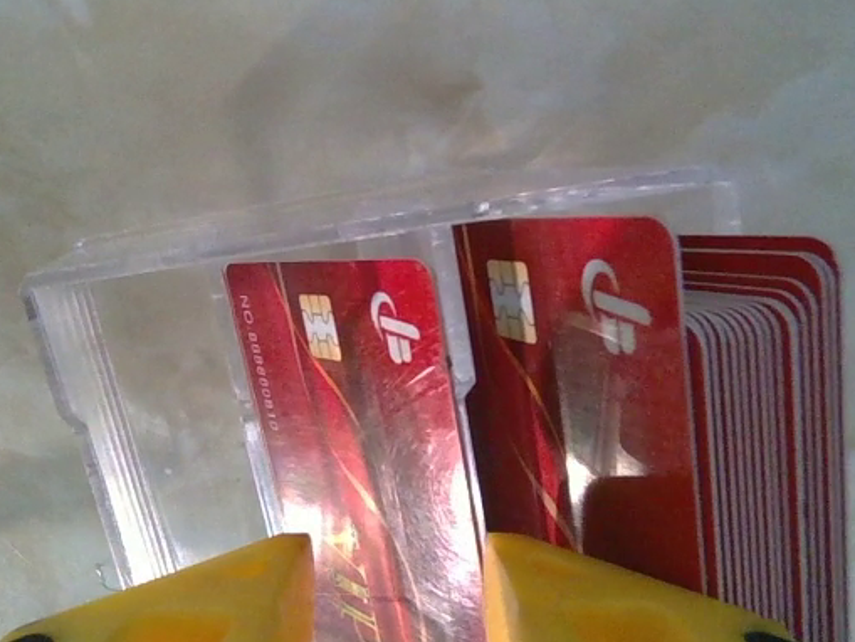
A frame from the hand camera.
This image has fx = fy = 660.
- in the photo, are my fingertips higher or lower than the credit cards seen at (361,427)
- Lower.
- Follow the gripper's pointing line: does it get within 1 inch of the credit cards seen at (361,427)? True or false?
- True.
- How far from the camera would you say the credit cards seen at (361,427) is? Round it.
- 4 inches.
